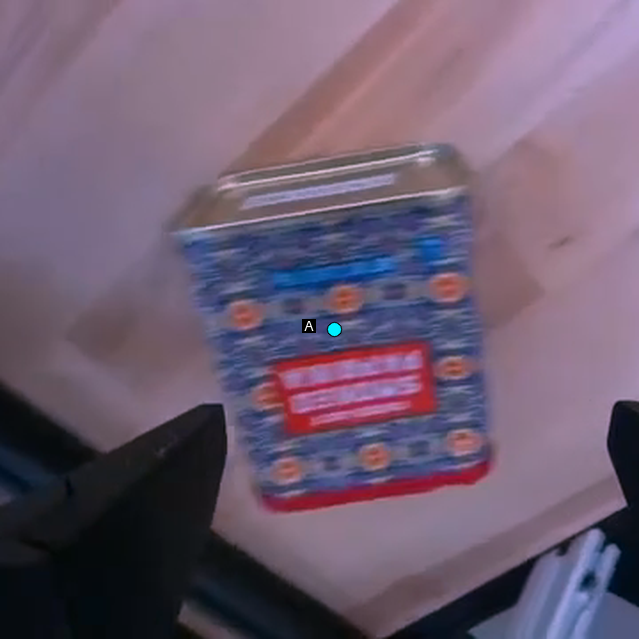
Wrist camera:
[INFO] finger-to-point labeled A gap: 3 cm.
